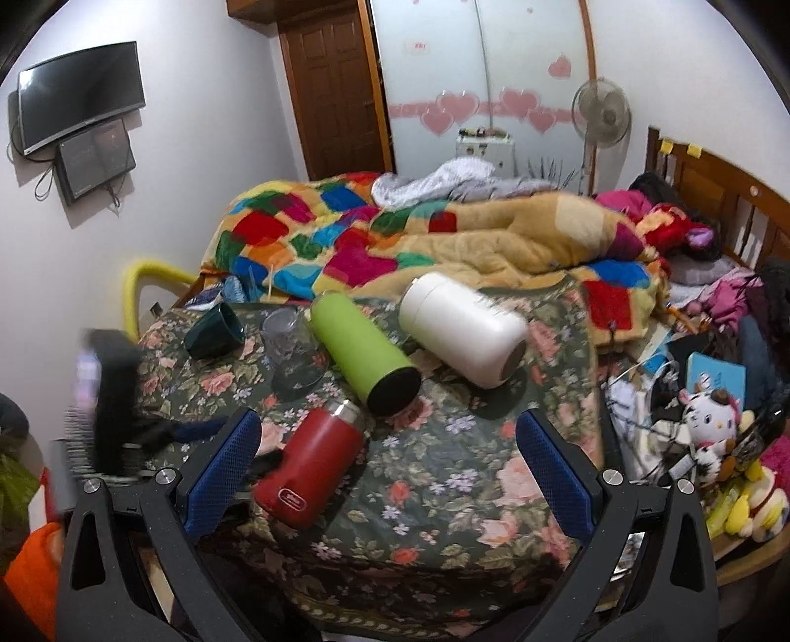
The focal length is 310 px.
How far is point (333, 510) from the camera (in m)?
0.244
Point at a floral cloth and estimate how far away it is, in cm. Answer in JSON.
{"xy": [440, 531], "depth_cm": 21.6}
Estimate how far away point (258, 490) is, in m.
0.210
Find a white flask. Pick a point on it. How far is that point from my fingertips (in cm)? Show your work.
Where the fingertips would meet: at (388, 411), depth ≈ 12.9 cm
White flask: at (478, 337), depth ≈ 27.4 cm
Forward = object depth - fingertip depth = 27.4 - 12.9 = 14.5 cm
Right of the fingertips ≈ 8.5 cm
Down from the fingertips ≈ -2.7 cm
Straight-line distance = sqrt(forward^2 + right^2 + down^2) = sqrt(14.5^2 + 8.5^2 + (-2.7)^2) = 17.0 cm
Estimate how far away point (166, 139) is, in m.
1.096
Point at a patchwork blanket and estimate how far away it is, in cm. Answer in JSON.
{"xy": [308, 239], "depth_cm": 86.7}
